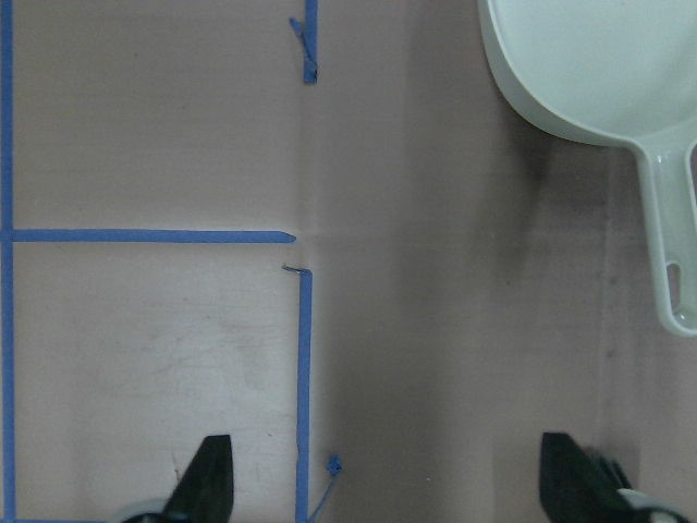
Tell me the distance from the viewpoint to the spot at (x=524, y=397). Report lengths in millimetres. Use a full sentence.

The depth at the spot at (x=524, y=397) is 406 mm.

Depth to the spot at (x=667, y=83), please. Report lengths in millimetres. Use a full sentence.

From the lens, the spot at (x=667, y=83) is about 394 mm away.

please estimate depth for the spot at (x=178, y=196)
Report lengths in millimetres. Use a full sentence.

Along the camera's viewing axis, the spot at (x=178, y=196) is 401 mm out.

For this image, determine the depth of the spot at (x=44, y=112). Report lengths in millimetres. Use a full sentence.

The spot at (x=44, y=112) lies at roughly 399 mm from the camera.

